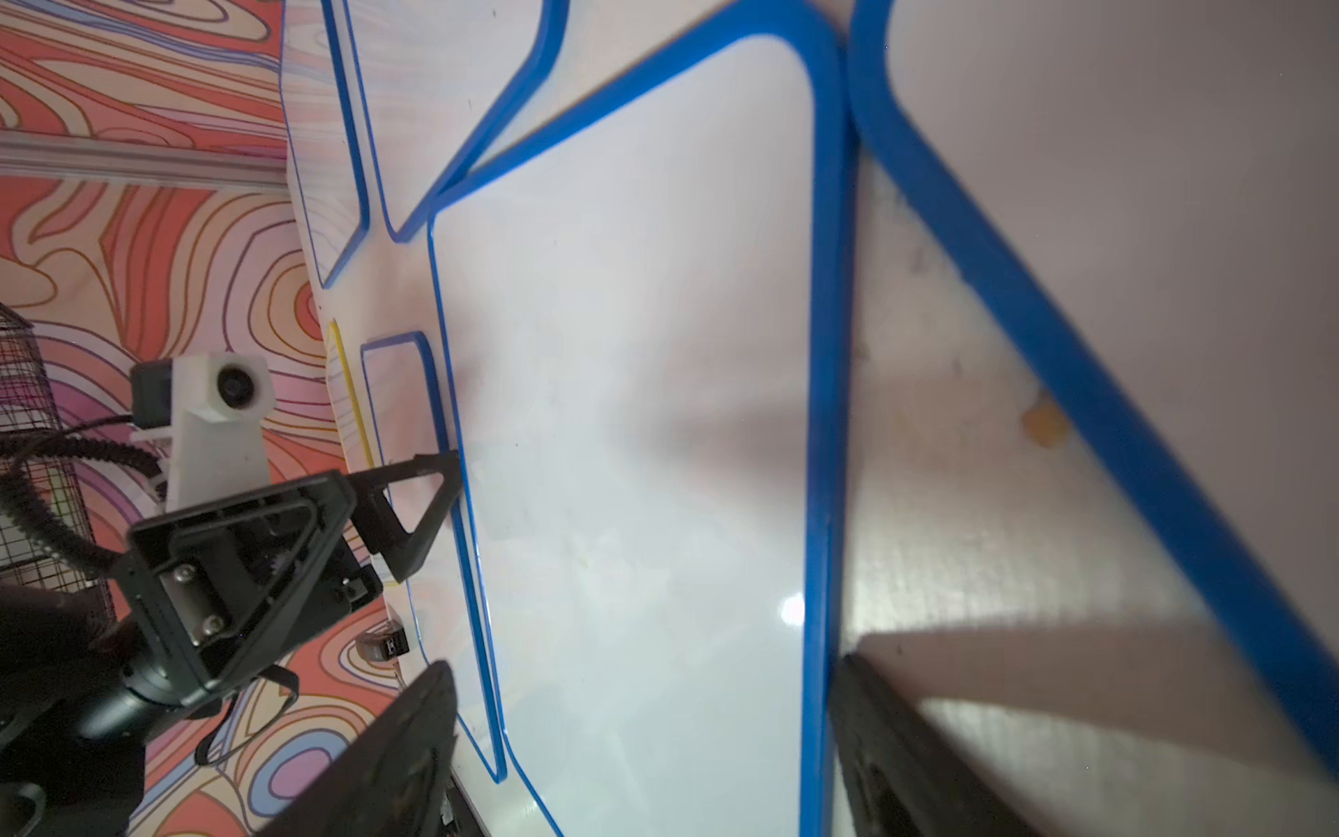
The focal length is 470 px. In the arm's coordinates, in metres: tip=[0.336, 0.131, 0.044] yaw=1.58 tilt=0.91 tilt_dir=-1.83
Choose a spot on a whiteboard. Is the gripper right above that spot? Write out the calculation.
Whiteboard: pixel (644, 286)
Spot straight below the gripper: (759, 614)
Offset right in the picture ≈ -0.039 m
Offset up in the picture ≈ 0.073 m
Picture right, in the arm's axes = (cos(yaw), sin(yaw)) = (cos(1.58), sin(1.58)) = (-0.009, 1.000)
Picture up, in the arm's axes = (-sin(yaw), cos(yaw)) = (-1.000, -0.009)
Move = offset right · picture right + offset up · picture up = -0.039 · (-0.009, 1.000) + 0.073 · (-1.000, -0.009) = (-0.073, -0.040) m
Target = tip + move = (0.336, 0.131) + (-0.073, -0.040) = (0.263, 0.091) m
Distance to move = √((-0.073)² + (-0.040)²) = 0.083 m
Lined up (within 0.02 m)? 0.083 ≥ 0.02, so no
